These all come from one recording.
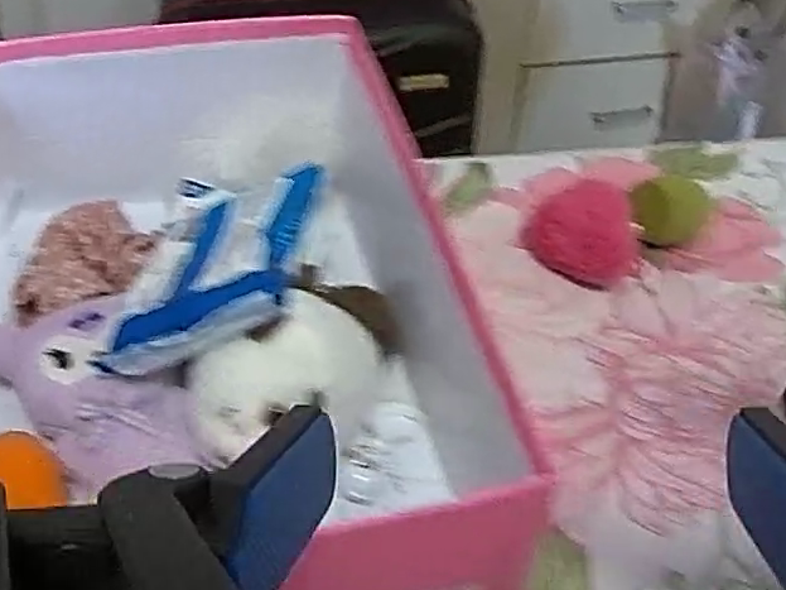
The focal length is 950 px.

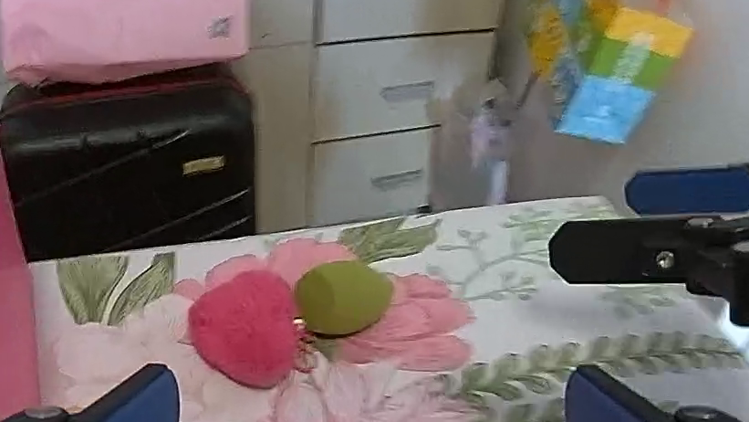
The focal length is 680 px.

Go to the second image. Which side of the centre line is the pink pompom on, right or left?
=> Left.
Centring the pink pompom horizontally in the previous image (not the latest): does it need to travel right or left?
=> Left.
